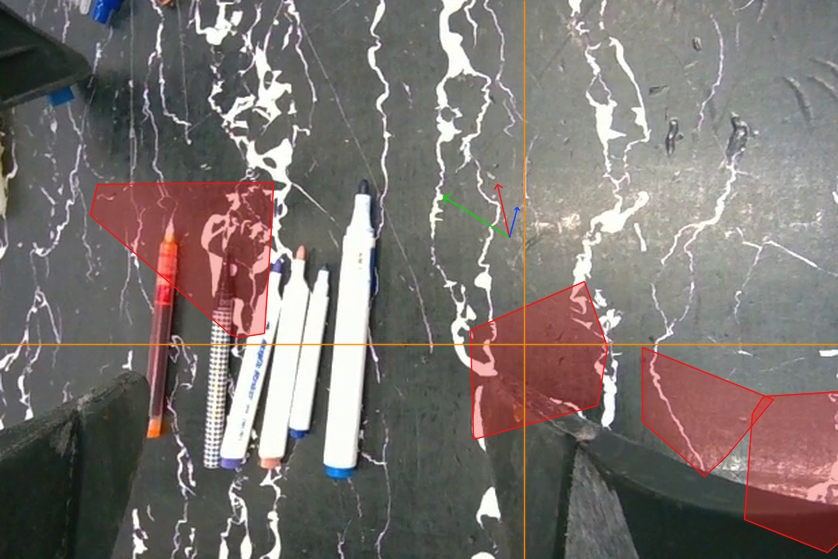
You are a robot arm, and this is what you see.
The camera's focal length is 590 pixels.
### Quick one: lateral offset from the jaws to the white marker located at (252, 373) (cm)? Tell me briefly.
Best guess: 3.7 centimeters to the left.

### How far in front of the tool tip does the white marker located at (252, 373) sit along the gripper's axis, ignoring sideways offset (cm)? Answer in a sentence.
That'd be 8.9 centimeters.

